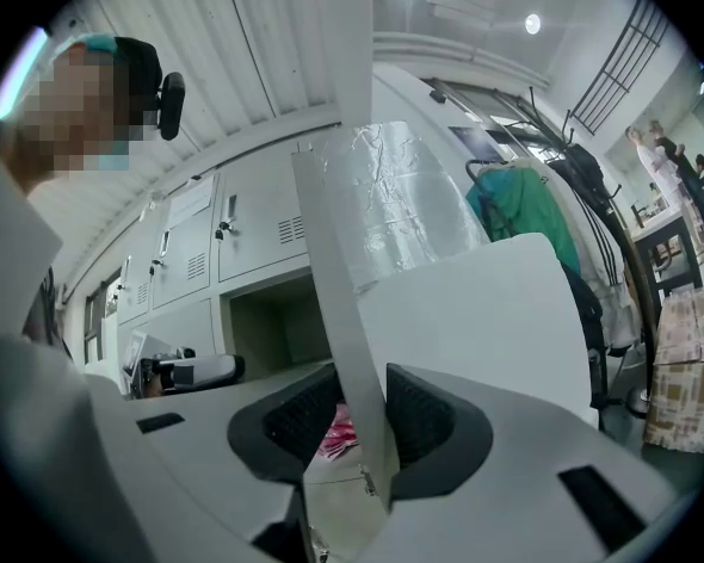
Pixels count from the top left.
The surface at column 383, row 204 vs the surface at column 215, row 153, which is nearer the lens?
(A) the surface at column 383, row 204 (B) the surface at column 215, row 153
A
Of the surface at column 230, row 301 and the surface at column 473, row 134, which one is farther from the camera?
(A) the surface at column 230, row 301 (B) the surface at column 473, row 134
B
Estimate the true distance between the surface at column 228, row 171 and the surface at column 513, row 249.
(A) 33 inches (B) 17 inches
A
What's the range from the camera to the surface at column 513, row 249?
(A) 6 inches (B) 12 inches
B
